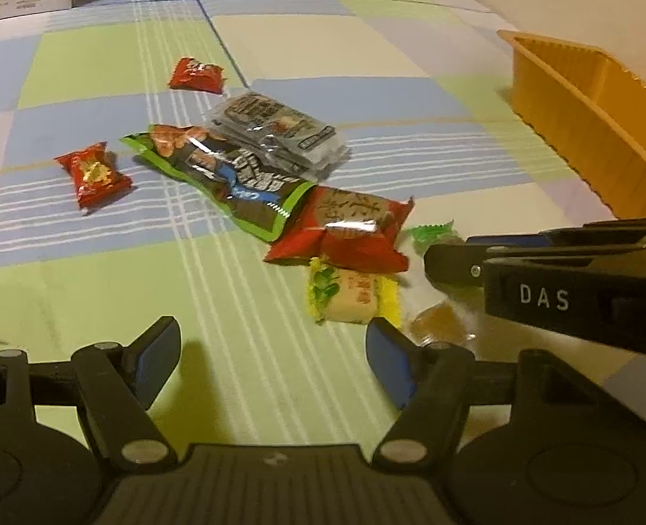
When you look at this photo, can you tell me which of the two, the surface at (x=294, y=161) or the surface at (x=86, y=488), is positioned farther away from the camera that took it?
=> The surface at (x=294, y=161)
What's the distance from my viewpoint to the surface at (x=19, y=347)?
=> 152 mm
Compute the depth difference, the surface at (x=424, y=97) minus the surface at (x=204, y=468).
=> 287 mm
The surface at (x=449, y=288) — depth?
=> 221 mm
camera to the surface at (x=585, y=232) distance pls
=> 174 mm
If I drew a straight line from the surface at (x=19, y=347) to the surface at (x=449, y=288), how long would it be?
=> 205 mm
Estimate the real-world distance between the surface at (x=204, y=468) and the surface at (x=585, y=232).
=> 183 mm
